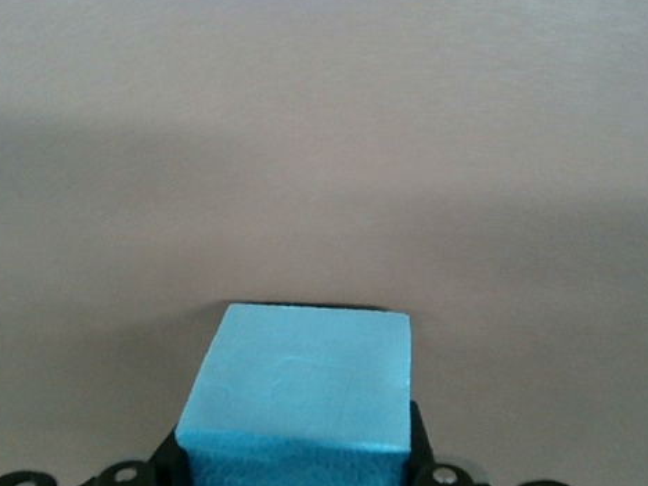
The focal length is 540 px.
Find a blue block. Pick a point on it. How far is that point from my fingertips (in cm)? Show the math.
Where the fingertips would meet: at (304, 444), depth ≈ 16.4 cm
Blue block: at (295, 425), depth ≈ 12.9 cm
Forward = object depth − fingertip depth = 12.9 − 16.4 = -3.5 cm
Right of the fingertips ≈ 0.0 cm
Down from the fingertips ≈ -1.8 cm
Distance = √(forward² + right² + down²) = √((-3.5)² + 0.0² + (-1.8)²) = 3.9 cm
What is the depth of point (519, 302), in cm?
18.3
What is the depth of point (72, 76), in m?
0.156
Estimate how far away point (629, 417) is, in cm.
19.9
